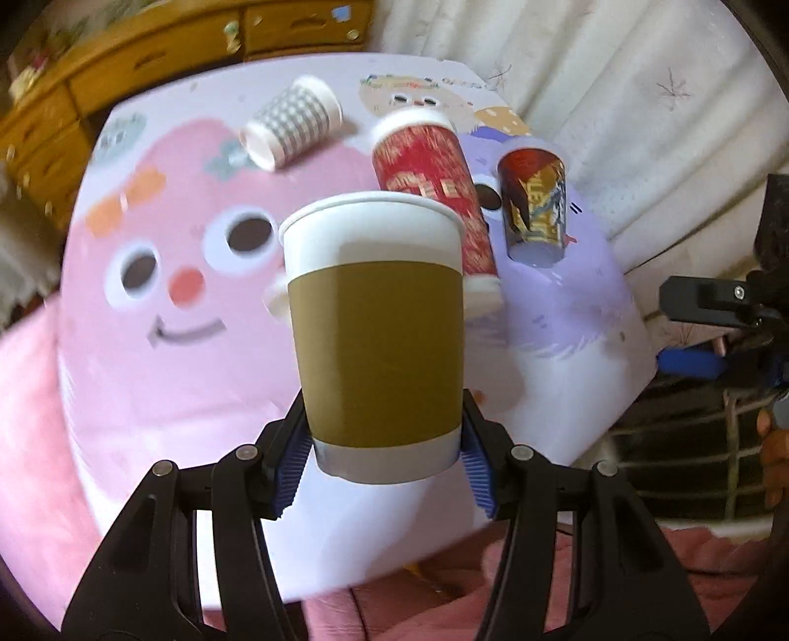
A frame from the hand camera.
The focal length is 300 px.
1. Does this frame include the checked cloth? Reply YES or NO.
NO
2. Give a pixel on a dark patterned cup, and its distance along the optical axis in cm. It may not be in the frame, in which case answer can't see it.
x=533, y=207, 26.1 centimetres
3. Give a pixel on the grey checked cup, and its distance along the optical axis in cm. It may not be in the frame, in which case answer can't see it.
x=291, y=128, 25.0 centimetres
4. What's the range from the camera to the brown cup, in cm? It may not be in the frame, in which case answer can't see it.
8.5
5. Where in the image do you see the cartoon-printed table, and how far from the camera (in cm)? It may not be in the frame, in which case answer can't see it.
x=147, y=355, 19.2 centimetres
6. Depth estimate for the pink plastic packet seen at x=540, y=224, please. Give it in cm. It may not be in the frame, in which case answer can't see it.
can't see it
